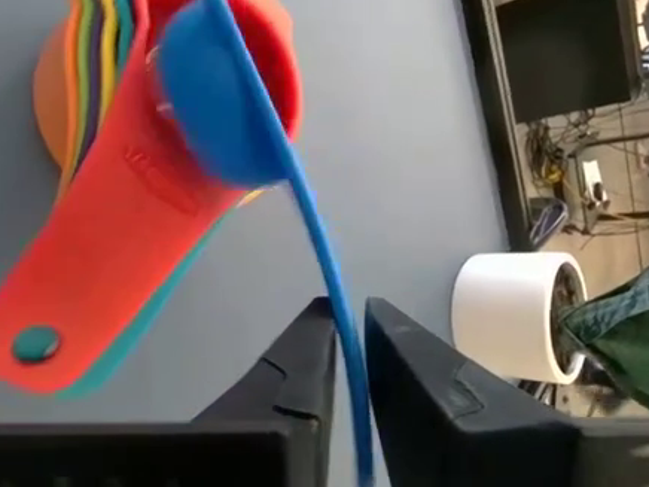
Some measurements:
lens-to-pixel column 442, row 69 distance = 38 centimetres
spatial distance pixel column 442, row 69 to pixel column 628, row 374 = 25 centimetres
pixel column 122, row 244 camera depth = 13 centimetres
